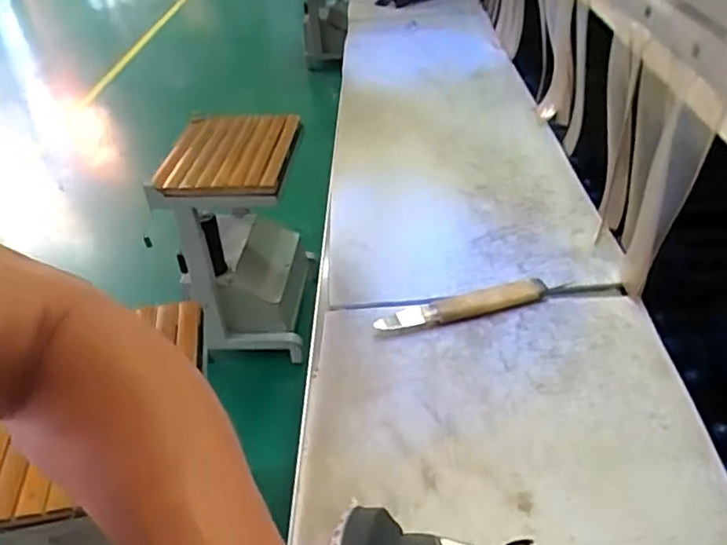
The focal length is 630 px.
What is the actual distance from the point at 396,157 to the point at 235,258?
0.818 metres

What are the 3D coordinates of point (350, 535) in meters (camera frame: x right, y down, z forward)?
(-0.007, 0.139, 0.331)

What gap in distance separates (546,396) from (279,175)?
38.48 inches

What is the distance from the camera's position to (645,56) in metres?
0.538

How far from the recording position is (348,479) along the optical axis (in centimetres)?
45.0

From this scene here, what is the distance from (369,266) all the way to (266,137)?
3.072ft

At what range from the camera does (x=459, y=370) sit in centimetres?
53.6

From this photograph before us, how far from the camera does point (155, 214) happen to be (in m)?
1.384

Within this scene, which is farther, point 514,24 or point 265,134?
point 265,134

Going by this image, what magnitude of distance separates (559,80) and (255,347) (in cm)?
102.9

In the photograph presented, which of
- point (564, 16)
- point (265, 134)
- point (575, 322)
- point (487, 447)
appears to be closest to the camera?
point (487, 447)

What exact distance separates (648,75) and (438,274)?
0.864ft

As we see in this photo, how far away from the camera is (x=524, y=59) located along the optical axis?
112.3 centimetres

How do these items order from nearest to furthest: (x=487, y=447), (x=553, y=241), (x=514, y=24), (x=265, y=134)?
(x=487, y=447) → (x=553, y=241) → (x=514, y=24) → (x=265, y=134)

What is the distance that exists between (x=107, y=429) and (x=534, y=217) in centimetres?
53.4

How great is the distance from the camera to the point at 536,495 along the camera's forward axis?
1.426 ft

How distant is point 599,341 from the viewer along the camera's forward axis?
0.548 m

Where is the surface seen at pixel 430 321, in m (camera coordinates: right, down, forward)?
(0.062, 0.045, 0.578)

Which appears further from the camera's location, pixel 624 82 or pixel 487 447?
pixel 624 82

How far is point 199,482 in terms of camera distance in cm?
29.9

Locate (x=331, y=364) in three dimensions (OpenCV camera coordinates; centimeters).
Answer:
(-2.8, 8.1, 54.8)

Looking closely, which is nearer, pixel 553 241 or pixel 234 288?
pixel 553 241

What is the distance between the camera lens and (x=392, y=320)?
1.904 ft
